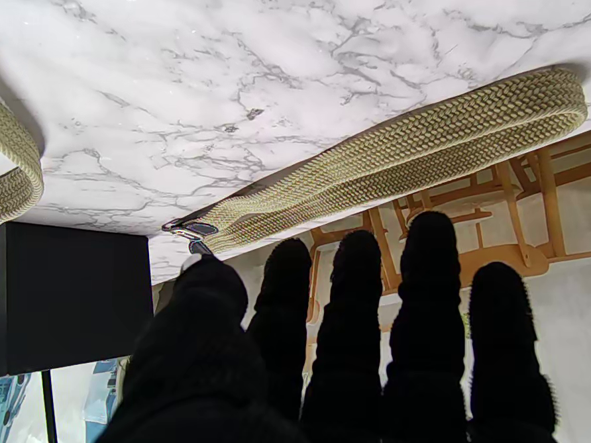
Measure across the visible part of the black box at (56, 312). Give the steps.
Real size ≈ 14.2 cm
Edge pixels: (55, 227), (57, 367)
Size in the image = sqrt((57 - 55)^2 + (367 - 227)^2) = 140 px
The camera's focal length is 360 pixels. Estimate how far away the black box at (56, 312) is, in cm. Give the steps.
Depth = focal length * real size / size in the image = 360 * 14.2 / 140 = 36.5 cm
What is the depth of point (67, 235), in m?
0.39
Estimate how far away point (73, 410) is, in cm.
172.9
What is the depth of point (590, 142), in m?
0.55
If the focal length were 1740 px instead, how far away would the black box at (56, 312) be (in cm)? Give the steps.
Depth = focal length * real size / size in the image = 1740 * 14.2 / 140 = 176.5 cm
